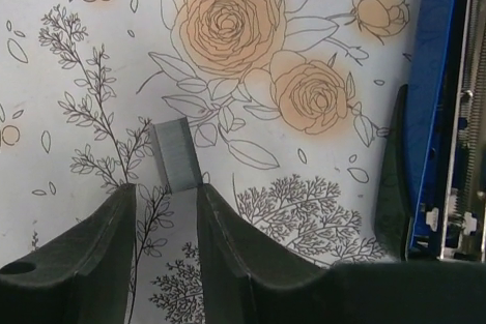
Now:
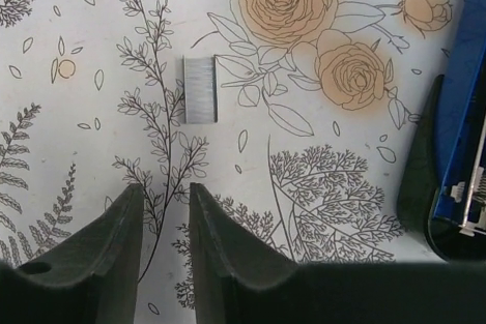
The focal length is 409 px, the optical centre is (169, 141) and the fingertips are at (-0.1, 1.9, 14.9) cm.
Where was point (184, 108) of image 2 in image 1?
[140, 159]
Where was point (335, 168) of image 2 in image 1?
[306, 197]
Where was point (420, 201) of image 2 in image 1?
[398, 217]
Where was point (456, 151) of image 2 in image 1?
[428, 164]
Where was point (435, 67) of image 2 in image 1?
[399, 75]
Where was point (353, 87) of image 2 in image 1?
[315, 109]
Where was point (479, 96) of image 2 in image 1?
[445, 103]
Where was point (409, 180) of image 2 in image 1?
[385, 198]
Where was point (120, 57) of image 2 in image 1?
[64, 114]
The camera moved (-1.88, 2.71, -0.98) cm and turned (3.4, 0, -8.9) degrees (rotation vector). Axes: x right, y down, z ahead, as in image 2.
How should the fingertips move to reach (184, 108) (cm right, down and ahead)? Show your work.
Same point in image 1: (140, 159)
Lens distortion: small
Corrected for the turn = (140, 159) rotated by (-3.4, 0, 8.9) degrees = (136, 179)
Disparity in y = 179 - 108 = 71 px
Pixels from centre = 179 - 141 = 38 px
Depth = (focal length × move down - pixels from centre × move ahead) / disparity = (409 × 2.71 - 38 × (-0.98)) / 71 = (1108.39 - (-37.24)) / 71 = 1145.63 / 71 = 16.1 cm
Right of the camera = (x - centre x) × depth / focal length = (184 - 169) × 16.1 / 409 = 0.6 cm
Down from the camera = (y - centre y) × depth / focal length = (108 - 141) × 16.1 / 409 = -1.3 cm
From the fingertips = (right, down, depth) - fingertips = (0.6, -1.3, 16.1) - (-0.1, 1.9, 14.9) = (0.7, -3.2, 1.2) cm
Between the fingers? no
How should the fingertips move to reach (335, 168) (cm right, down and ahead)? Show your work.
Same point in image 1: (306, 197)
Lens distortion: small
Corrected for the turn = (306, 197) rotated by (-3.4, 0, 8.9) degrees = (295, 243)
Disparity in y = 243 - 168 = 75 px
Pixels from centre = 243 - 141 = 102 px
Depth = (focal length × move down - pixels from centre × move ahead) / disparity = (409 × 2.71 - 102 × (-0.98)) / 75 = (1108.39 - (-99.96)) / 75 = 1208.35 / 75 = 16.1 cm
Right of the camera = (x - centre x) × depth / focal length = (335 - 169) × 16.1 / 409 = 6.5 cm
Down from the camera = (y - centre y) × depth / focal length = (168 - 141) × 16.1 / 409 = 1.1 cm
From the fingertips = (right, down, depth) - fingertips = (6.5, 1.1, 16.1) - (-0.1, 1.9, 14.9) = (6.6, -0.8, 1.2) cm
Between the fingers? no
